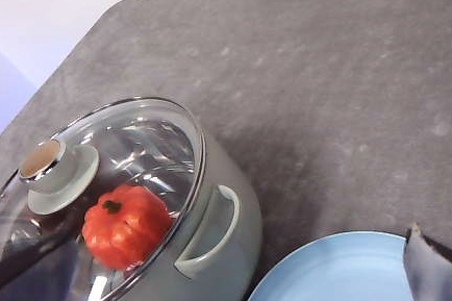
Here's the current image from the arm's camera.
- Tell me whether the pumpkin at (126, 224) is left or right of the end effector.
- Left
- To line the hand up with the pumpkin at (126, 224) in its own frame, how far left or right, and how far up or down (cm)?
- Left 10.3 cm; down 14.0 cm
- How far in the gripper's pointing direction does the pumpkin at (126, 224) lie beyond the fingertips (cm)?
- About 25.1 cm
